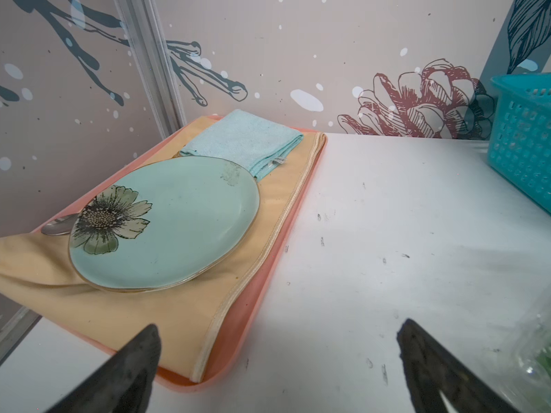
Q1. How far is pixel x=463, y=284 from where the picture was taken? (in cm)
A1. About 21.1 cm.

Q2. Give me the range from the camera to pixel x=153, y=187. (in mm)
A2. About 305 mm.

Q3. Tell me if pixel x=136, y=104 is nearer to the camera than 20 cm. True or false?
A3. False.

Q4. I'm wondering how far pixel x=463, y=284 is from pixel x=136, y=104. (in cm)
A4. About 50.9 cm.

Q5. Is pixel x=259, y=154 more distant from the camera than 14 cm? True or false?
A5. True.

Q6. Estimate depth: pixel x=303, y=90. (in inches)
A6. About 16.5 in.

